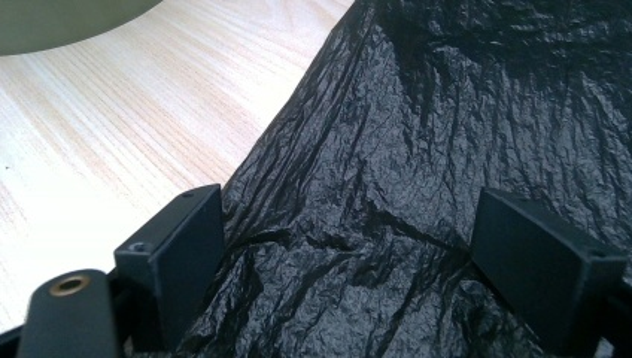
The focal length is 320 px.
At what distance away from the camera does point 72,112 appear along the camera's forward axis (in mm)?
131

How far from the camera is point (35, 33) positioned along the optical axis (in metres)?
0.14

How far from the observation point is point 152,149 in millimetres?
122

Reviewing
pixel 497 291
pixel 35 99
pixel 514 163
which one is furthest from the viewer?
pixel 35 99

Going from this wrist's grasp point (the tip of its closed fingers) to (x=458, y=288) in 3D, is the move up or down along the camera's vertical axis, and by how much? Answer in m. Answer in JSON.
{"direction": "down", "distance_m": 0.020}

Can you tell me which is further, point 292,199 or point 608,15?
point 608,15

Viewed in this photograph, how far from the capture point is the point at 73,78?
0.14m

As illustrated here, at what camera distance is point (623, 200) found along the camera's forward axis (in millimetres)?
96

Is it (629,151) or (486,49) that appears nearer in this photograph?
(629,151)

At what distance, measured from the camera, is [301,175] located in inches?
4.54

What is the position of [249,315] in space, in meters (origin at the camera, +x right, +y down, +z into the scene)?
(-0.016, 0.034, 0.081)

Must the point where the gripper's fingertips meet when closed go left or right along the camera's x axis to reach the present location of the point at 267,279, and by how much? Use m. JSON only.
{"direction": "left", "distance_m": 0.021}

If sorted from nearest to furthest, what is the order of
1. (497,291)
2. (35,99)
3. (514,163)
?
(497,291) < (514,163) < (35,99)

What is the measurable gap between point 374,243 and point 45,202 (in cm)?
11.4

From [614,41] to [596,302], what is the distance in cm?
15.5

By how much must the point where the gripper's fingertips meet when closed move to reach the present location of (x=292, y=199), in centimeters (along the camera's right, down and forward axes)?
(-1.6, -0.2, -0.2)

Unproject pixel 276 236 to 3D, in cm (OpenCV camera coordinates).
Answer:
(-1.2, 1.8, 10.1)

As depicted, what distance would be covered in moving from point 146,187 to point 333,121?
0.07 metres

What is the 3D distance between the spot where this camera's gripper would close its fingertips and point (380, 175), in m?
0.02

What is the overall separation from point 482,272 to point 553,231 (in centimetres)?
2.6

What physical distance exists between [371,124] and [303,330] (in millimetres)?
79

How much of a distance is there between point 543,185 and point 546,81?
65 mm

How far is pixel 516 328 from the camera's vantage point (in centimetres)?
7.9

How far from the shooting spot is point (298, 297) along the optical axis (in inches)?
3.26

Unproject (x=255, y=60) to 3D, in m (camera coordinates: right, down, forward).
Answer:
(-0.027, -0.054, 0.145)

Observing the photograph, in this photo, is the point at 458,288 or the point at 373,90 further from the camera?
the point at 373,90

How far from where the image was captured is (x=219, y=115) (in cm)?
13.0
